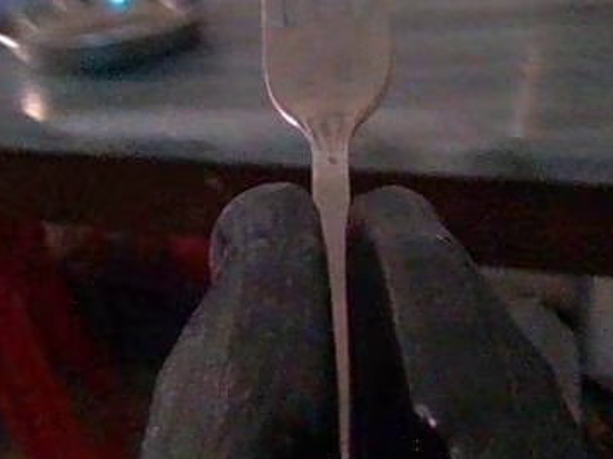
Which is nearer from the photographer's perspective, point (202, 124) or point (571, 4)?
point (202, 124)

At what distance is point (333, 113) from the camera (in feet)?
0.376

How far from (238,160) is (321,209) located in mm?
248

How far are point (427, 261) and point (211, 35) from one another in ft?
1.373

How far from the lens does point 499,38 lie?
0.431 metres

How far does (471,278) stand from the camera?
2.97 inches

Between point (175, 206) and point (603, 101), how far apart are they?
0.225 metres

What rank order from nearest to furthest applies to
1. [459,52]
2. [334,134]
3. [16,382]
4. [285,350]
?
[285,350]
[334,134]
[459,52]
[16,382]

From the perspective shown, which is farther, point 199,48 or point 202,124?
point 199,48

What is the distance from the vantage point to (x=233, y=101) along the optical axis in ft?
1.235

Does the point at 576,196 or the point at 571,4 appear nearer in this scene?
the point at 576,196

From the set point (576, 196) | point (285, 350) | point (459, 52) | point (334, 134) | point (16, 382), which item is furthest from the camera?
point (16, 382)

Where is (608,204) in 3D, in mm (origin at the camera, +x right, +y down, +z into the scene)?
(135, -12, 322)

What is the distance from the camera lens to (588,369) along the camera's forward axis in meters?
0.904

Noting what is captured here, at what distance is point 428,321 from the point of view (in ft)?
0.221

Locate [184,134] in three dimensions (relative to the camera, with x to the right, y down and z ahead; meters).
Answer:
(-0.063, -0.049, 0.351)

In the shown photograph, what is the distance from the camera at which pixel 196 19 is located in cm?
42.1

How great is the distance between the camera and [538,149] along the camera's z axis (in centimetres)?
31.8

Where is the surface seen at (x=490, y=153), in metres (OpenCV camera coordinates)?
(0.083, -0.035, 0.321)

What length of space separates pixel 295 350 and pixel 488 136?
283 millimetres

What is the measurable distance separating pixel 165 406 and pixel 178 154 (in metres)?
0.301

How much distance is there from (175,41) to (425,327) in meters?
0.387

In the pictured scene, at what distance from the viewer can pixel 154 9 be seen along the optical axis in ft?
1.598
